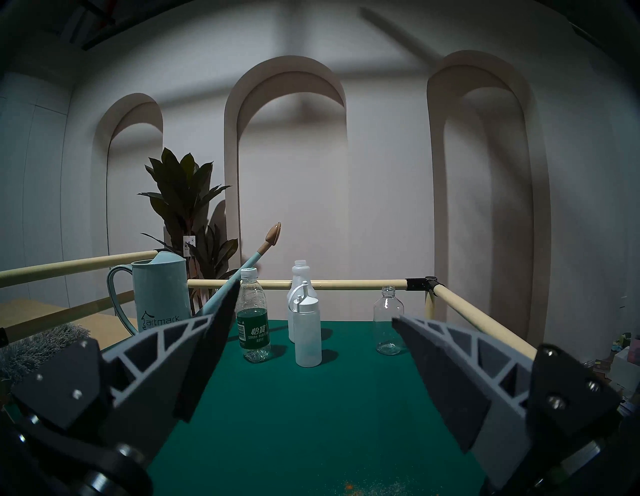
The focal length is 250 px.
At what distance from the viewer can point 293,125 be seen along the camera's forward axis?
165.8cm

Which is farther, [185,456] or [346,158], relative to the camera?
[346,158]

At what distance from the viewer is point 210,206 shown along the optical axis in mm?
1562

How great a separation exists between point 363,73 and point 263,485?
1816 millimetres

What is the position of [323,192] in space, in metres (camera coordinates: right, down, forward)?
(0.047, -0.375, 1.657)

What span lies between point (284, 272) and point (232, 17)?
6.312ft

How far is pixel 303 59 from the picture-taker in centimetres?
146.2

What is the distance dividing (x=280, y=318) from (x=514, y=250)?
170.5 centimetres

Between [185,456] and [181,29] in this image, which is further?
[181,29]

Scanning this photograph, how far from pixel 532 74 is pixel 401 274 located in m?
1.672

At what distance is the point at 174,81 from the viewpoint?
1.550 metres

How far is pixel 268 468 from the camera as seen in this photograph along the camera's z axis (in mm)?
232

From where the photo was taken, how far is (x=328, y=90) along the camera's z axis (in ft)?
5.289

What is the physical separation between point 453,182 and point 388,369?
152.2 centimetres

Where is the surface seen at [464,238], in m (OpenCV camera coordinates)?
(0.992, -0.065, 1.564)

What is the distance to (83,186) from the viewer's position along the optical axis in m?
1.691

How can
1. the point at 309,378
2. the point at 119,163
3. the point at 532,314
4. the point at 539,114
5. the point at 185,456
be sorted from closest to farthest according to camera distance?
the point at 185,456 < the point at 309,378 < the point at 539,114 < the point at 532,314 < the point at 119,163

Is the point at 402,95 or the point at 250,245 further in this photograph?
the point at 250,245

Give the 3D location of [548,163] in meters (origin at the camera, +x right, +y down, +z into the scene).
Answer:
(1.469, -0.538, 1.272)

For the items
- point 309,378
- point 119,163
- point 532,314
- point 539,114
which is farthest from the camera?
point 119,163

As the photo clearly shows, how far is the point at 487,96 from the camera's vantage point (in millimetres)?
1480

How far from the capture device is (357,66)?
1403 millimetres

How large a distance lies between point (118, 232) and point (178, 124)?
1080 millimetres
